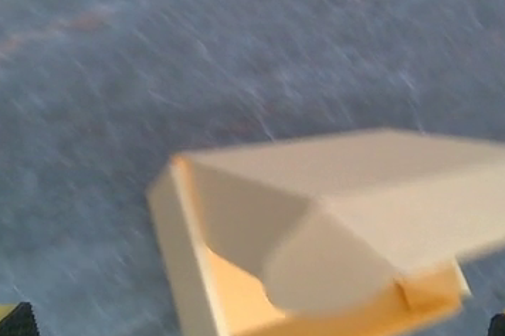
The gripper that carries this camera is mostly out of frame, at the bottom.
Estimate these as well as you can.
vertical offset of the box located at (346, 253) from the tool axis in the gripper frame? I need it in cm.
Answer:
Down by 3 centimeters
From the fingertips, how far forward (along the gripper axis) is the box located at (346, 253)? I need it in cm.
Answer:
~6 centimeters
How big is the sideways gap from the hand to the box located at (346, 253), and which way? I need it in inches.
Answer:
Right by 1 inch
